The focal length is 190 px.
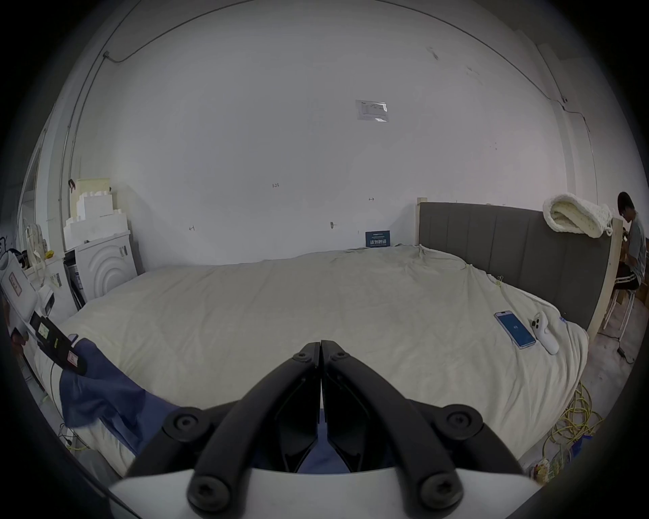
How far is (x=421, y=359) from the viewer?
13.25 inches

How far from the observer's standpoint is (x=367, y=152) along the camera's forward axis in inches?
43.78

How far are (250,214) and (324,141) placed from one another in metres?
0.672

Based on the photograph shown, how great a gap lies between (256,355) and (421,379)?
0.354 metres

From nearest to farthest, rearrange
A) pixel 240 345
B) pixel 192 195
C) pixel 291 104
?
pixel 240 345 < pixel 291 104 < pixel 192 195

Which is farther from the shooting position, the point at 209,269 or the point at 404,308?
the point at 209,269

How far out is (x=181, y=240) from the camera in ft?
3.775

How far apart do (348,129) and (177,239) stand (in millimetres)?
1424

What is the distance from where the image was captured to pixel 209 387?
0.925ft

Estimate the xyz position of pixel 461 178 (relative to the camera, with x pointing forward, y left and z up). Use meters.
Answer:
(1.187, -1.092, 0.650)

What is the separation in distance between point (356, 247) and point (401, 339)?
919 millimetres

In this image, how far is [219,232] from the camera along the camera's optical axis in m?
1.168

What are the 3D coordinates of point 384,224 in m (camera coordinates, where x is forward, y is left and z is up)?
(1.253, -0.409, 0.245)

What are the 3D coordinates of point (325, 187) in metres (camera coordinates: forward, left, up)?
(1.158, -0.002, 0.462)

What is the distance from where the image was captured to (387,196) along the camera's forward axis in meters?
1.201

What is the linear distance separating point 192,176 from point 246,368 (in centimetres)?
130.2

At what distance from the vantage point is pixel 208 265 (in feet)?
3.767

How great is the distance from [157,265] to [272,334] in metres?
1.431

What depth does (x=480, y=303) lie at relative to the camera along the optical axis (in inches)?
17.96

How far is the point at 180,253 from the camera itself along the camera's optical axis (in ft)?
3.851

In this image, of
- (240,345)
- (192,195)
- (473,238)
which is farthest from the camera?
(192,195)

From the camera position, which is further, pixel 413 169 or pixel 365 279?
pixel 413 169
